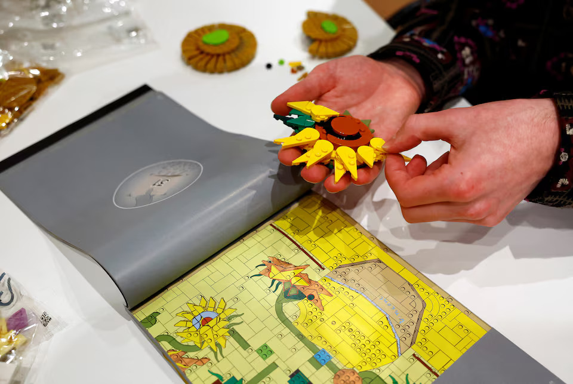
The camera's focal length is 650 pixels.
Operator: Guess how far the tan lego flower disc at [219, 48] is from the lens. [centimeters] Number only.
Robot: 62.3
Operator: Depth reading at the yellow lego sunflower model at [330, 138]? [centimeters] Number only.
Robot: 46.9
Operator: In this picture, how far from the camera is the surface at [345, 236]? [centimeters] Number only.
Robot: 49.0
